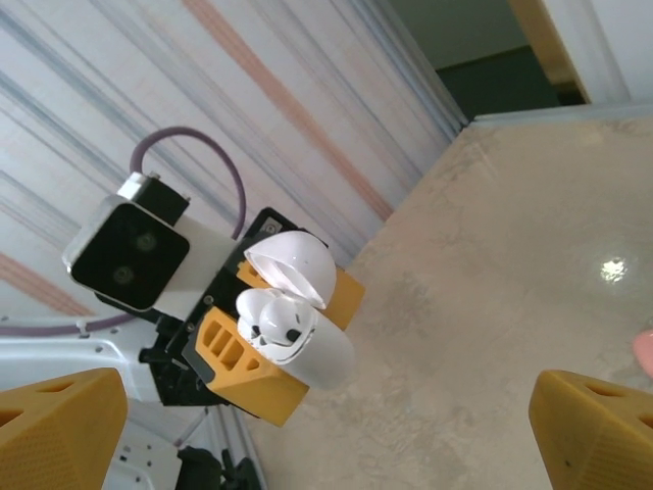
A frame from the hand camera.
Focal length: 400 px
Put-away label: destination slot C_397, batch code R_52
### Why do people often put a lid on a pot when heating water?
A lid keeps the heat in, so the water boils faster.

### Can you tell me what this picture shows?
A robot arm with yellow gripper fingers holds a small white object with a hinged lid over a beige tabletop, with a striped wall or curtain behind it.

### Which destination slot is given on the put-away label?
The destination slot is C_397.

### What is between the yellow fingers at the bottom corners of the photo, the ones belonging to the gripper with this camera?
Nothing, they are empty

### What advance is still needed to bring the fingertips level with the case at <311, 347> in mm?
In the gripper's forward direction, the gap from the tips to the case at <311, 347> measures 21mm.

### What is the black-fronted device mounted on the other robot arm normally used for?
Capturing images

